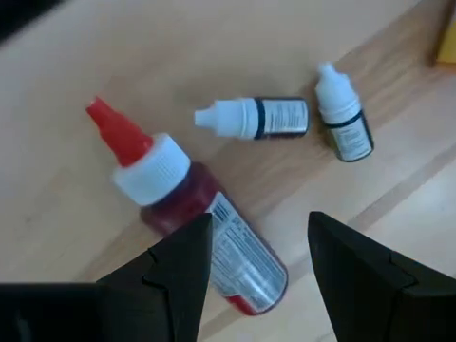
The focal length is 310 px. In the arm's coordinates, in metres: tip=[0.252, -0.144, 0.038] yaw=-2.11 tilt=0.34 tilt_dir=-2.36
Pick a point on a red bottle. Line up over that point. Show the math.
Red bottle: pixel (168, 183)
Going straight down, the gripper lands at: (221, 171)
Gap right in the picture ≈ -0.029 m
Gap up in the picture ≈ 0.011 m (measured in the arm's xy plane; from this camera angle, the point appears below the landing spot)
Picture right, in the arm's axes = (cos(yaw), sin(yaw)) = (cos(-2.11), sin(-2.11)) = (-0.513, -0.858)
Picture up, in the arm's axes = (-sin(yaw), cos(yaw)) = (0.858, -0.513)
Move = gap right · picture right + gap up · picture up = -0.029 · (-0.513, -0.858) + 0.011 · (0.858, -0.513) = (0.024, 0.019) m
Goal = tip + move = (0.252, -0.144) + (0.024, 0.019) = (0.276, -0.125) m
Length of the move = √(0.024² + 0.019²) = 0.031 m
Lined up before the move (within 0.02 m)? 0.031 ≥ 0.02, so no
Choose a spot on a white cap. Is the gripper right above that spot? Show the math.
White cap: pixel (149, 180)
Going straight down, the gripper lands at: (221, 171)
Gap right in the picture ≈ -0.035 m
Gap up in the picture ≈ 0.014 m (measured in the arm's xy plane; from this camera angle, the point appears below the landing spot)
Picture right, in the arm's axes = (cos(yaw), sin(yaw)) = (cos(-2.11), sin(-2.11)) = (-0.513, -0.858)
Picture up, in the arm's axes = (-sin(yaw), cos(yaw)) = (0.858, -0.513)
Move = gap right · picture right + gap up · picture up = -0.035 · (-0.513, -0.858) + 0.014 · (0.858, -0.513) = (0.030, 0.023) m
Goal = tip + move = (0.252, -0.144) + (0.030, 0.023) = (0.282, -0.121) m
Length of the move = √(0.030² + 0.023²) = 0.038 m
Lined up (within 0.02 m)? 0.038 ≥ 0.02, so no
